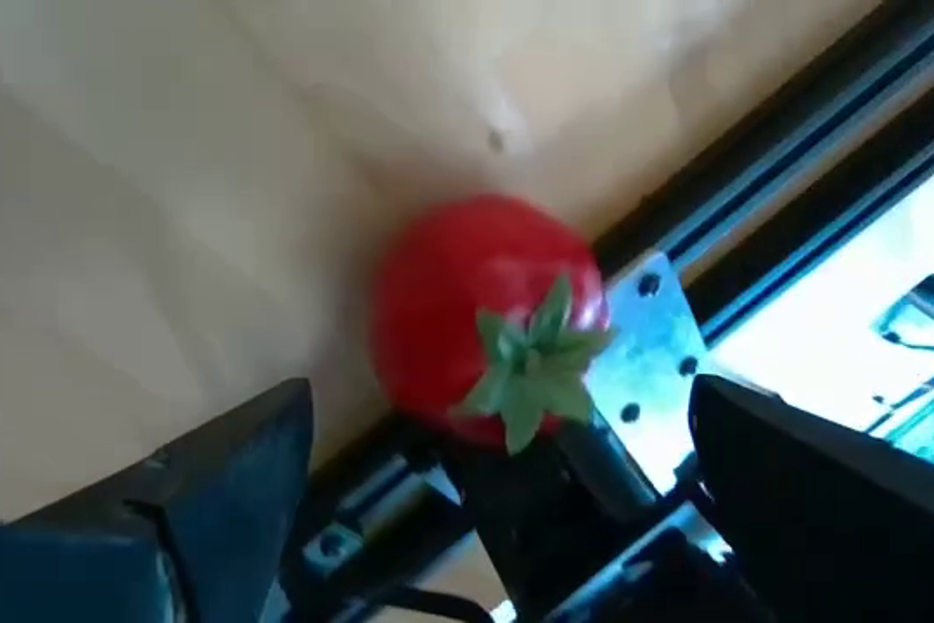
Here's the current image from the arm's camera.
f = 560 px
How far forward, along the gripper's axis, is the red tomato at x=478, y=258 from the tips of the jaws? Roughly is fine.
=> Approximately 0.04 m
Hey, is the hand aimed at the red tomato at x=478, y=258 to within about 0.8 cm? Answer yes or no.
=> No
